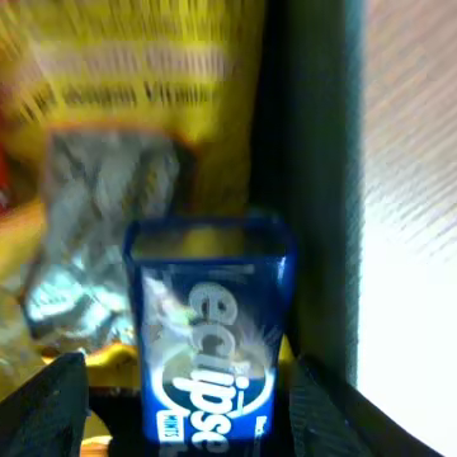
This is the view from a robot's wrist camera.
Report the horizontal and vertical correction that brings the gripper in line with the blue packet at (210, 265).
A: 0.6 centimeters right, 2.9 centimeters down
B: 0.6 centimeters right, 2.9 centimeters up
-> B: 0.6 centimeters right, 2.9 centimeters up
Figure out whether the yellow packet at (127, 75) lies left or right of the hand.
A: left
B: right
-> A: left
Tell me the along-axis distance from the gripper's tips to the yellow packet at (127, 75).
A: 8.3 centimeters
B: 3.9 centimeters
C: 1.8 centimeters
-> B: 3.9 centimeters
